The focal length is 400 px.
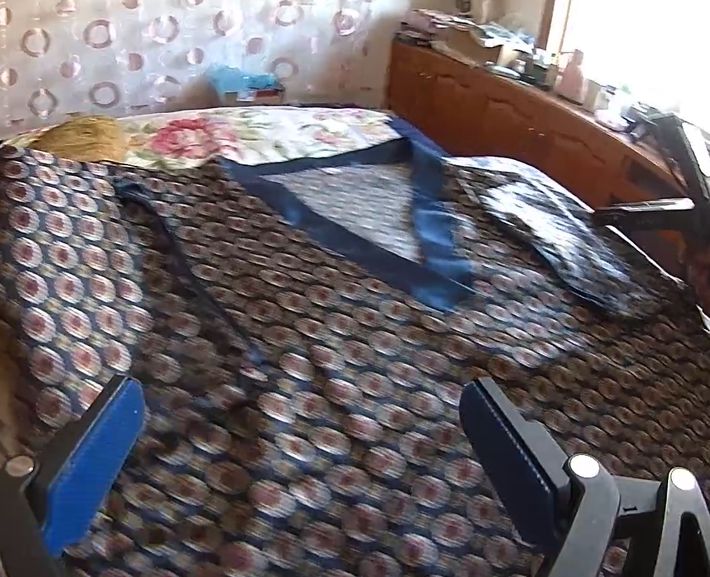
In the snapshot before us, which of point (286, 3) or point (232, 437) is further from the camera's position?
point (286, 3)

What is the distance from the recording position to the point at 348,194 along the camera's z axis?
0.38 meters

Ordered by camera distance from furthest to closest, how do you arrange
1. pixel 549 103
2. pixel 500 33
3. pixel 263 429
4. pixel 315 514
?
1. pixel 500 33
2. pixel 549 103
3. pixel 263 429
4. pixel 315 514

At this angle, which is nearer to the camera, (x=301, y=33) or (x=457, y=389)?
(x=457, y=389)

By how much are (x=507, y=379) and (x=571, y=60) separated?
5.769 ft

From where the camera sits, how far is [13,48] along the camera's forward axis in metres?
1.09

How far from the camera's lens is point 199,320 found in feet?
0.74

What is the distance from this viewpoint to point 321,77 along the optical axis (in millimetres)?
1960

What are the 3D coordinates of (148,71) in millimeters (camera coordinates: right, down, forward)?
(-964, -1043, 1543)

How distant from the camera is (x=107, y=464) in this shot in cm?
7.7

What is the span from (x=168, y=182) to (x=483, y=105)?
166.2 cm

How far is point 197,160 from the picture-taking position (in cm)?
95.2

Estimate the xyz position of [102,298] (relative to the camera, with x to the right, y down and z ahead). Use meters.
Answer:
(-0.139, 0.007, 0.193)

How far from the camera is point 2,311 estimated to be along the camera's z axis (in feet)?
0.45

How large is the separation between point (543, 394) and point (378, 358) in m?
0.11

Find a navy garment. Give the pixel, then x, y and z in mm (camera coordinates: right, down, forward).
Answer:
(339, 369), at (-8, 45, 220)

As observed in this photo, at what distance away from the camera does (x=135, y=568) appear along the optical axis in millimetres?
116

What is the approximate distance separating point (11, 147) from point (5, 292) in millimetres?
103
